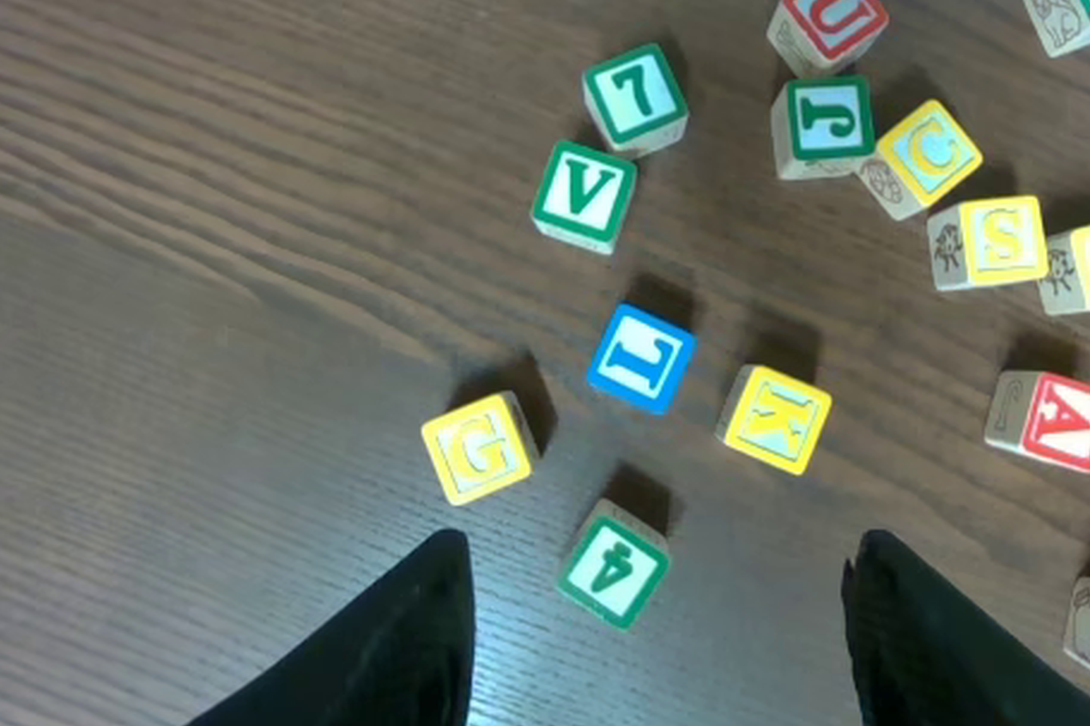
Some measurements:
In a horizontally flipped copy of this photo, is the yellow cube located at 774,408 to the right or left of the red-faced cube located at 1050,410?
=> Right.
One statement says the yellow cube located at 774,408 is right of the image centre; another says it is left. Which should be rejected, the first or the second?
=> The second.
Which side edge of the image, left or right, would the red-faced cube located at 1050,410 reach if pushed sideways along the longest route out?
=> Left.
